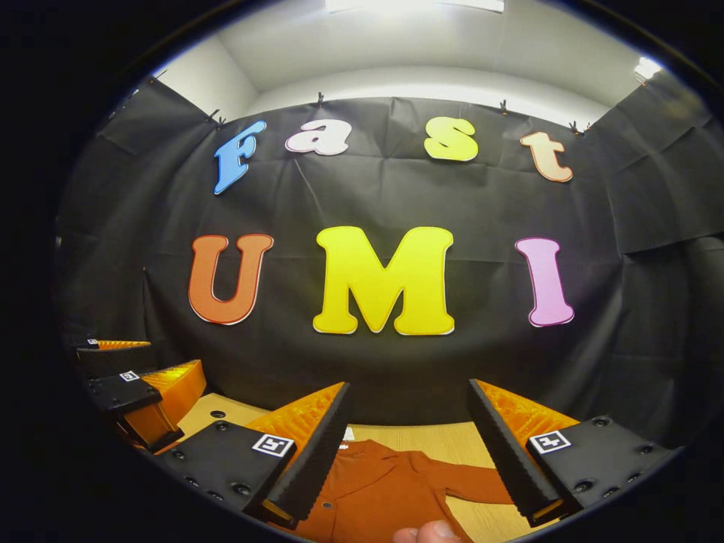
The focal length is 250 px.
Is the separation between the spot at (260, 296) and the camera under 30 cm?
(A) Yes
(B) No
(B)
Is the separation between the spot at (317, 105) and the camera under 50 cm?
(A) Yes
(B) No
(B)
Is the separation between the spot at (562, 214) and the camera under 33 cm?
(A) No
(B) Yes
(A)
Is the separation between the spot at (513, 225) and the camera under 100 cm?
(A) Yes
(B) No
(A)
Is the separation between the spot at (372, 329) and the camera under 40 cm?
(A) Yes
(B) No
(B)
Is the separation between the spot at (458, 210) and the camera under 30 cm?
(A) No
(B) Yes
(A)
